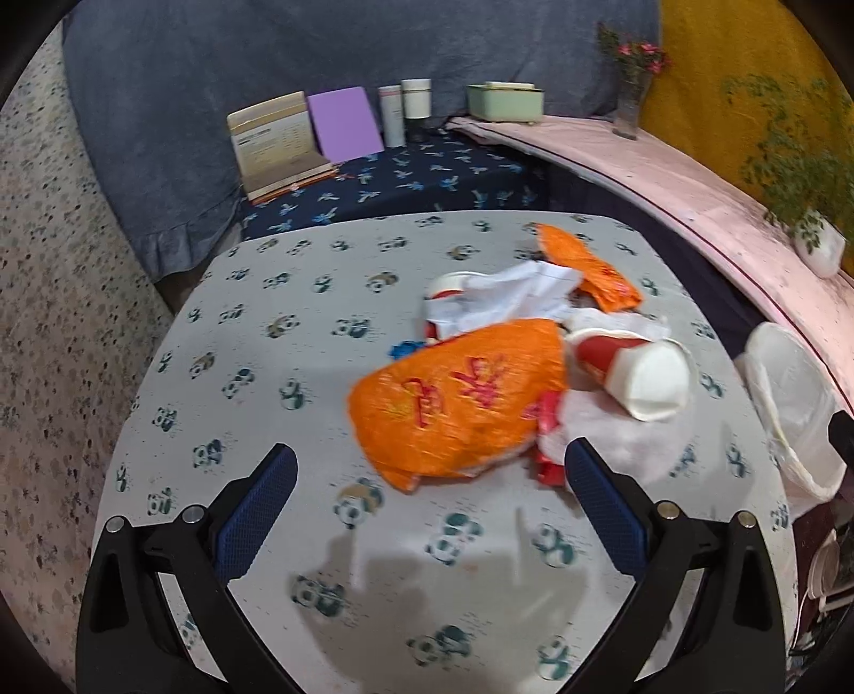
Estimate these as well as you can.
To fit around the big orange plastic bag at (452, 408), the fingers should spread 3.2 inches.
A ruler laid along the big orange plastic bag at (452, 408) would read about 5.4 inches.
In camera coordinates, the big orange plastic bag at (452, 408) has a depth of 7.5 inches.
